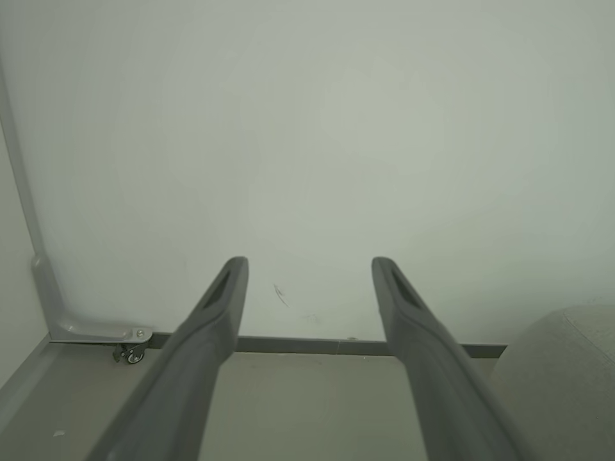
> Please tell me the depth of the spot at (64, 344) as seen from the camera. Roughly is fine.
29 in
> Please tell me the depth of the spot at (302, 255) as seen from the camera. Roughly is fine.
27 in
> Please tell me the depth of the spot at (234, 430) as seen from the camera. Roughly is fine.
24 in
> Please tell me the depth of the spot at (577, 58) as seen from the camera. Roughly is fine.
21 in
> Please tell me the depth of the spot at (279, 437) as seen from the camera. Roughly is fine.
24 in
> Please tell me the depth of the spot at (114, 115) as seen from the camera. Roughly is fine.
21 in
